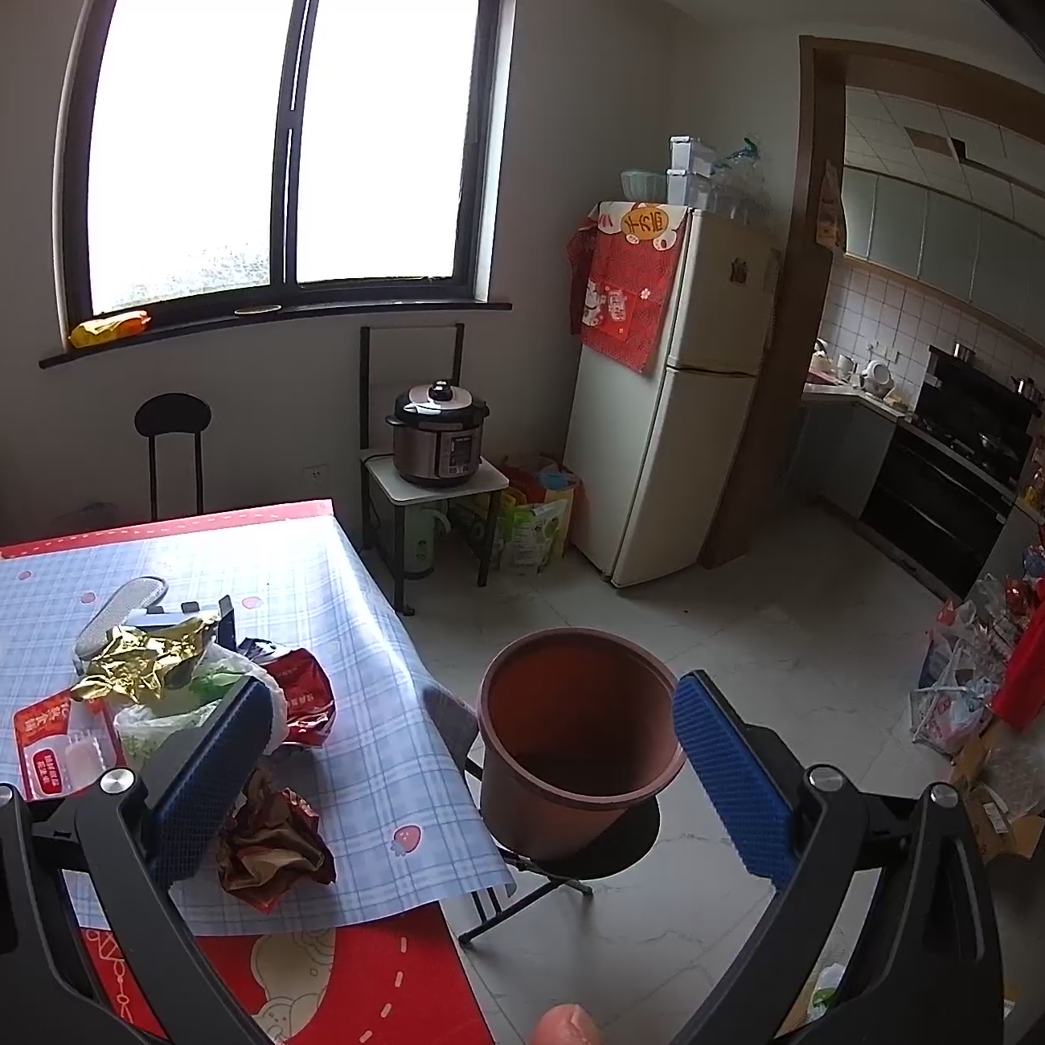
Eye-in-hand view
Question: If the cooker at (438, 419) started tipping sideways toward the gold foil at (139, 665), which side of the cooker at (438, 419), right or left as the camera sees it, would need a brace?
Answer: left

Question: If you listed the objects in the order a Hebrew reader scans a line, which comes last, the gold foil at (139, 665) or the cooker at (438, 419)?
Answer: the gold foil

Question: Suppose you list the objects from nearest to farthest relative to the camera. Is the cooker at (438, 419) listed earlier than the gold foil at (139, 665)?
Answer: no

